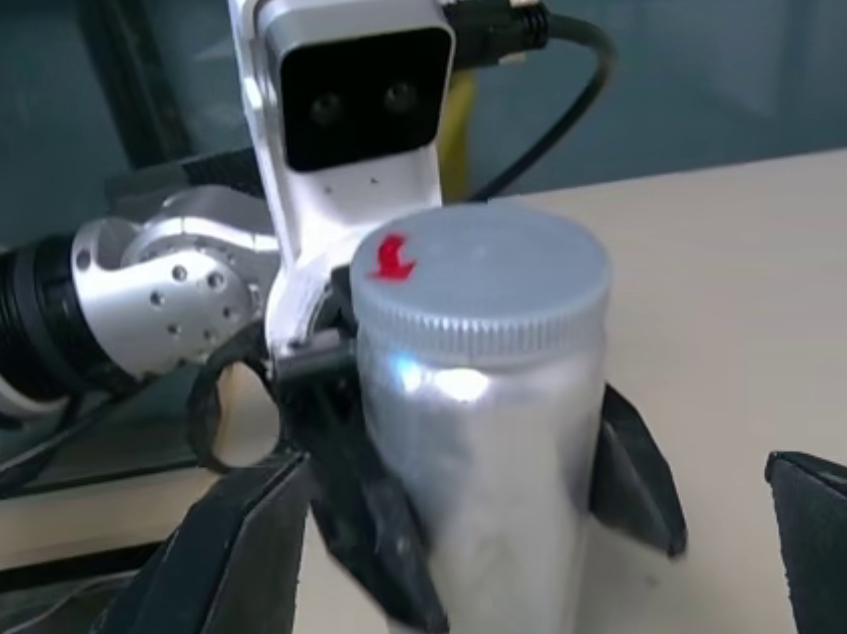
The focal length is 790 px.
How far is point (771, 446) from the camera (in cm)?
42.0
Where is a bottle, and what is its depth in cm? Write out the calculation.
Location: (488, 496)
Endpoints: (374, 446), (595, 446)
Apparent size = 595 − 374 = 221 px
Actual size ≈ 4.9 cm
Depth = focal length × actual size / apparent size = 790 × 4.9 / 221 = 17.5 cm
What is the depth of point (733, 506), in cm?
38.5
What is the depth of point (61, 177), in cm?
96.7
